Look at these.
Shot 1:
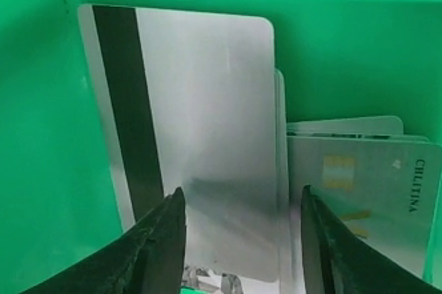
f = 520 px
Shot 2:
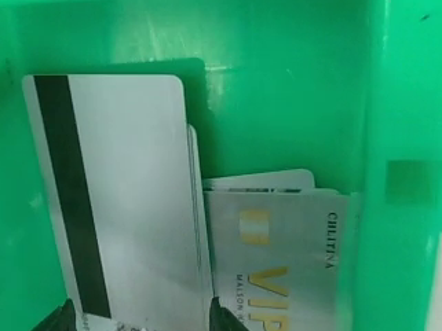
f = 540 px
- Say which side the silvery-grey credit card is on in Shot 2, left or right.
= left
